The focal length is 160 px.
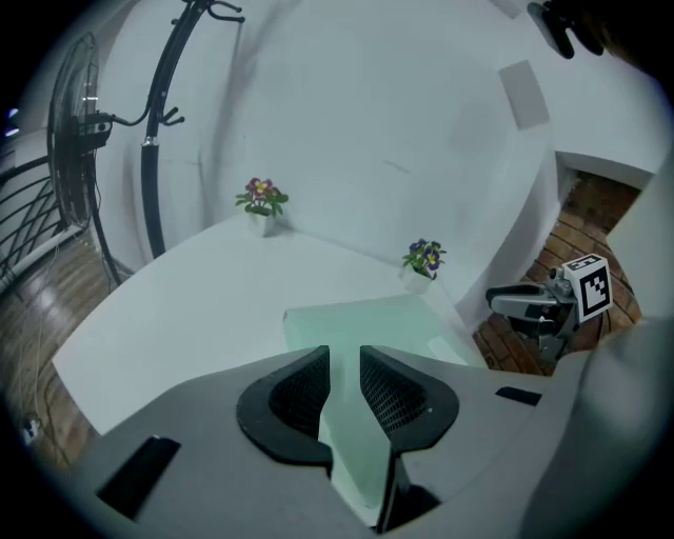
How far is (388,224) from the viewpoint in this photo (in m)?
0.509

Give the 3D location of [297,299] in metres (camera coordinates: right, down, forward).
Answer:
(-0.083, 0.058, 0.290)

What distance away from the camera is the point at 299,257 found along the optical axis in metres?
0.405

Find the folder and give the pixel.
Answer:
[372,321]

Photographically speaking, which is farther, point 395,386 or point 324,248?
point 324,248

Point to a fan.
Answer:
(80, 138)

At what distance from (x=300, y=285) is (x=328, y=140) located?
16.24 inches

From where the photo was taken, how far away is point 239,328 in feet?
0.657

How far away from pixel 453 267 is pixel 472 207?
0.768ft

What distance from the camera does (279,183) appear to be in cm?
44.9

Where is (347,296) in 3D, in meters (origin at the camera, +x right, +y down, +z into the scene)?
(0.012, 0.061, 0.347)

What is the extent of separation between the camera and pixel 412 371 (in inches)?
2.38

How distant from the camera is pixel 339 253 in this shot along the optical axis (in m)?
0.501

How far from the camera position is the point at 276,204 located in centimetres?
39.0

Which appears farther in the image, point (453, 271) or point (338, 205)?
point (453, 271)

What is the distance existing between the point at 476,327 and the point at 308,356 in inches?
30.20

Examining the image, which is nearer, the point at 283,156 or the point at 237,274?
the point at 237,274

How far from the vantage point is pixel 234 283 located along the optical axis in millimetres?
261

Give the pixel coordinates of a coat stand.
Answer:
(154,124)

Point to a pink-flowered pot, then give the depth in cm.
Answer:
(260, 200), 35.0 cm

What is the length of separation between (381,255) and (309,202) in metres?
0.308
